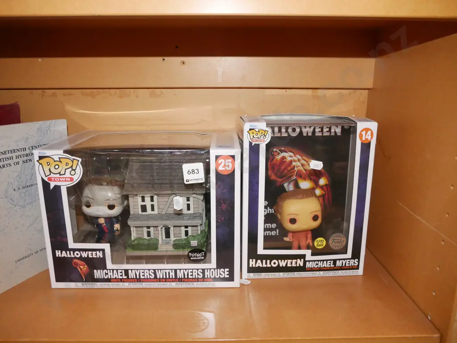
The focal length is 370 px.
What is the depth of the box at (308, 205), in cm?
54.9
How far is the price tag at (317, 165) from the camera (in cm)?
53.5
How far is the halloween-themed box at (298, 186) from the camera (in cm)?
54.9
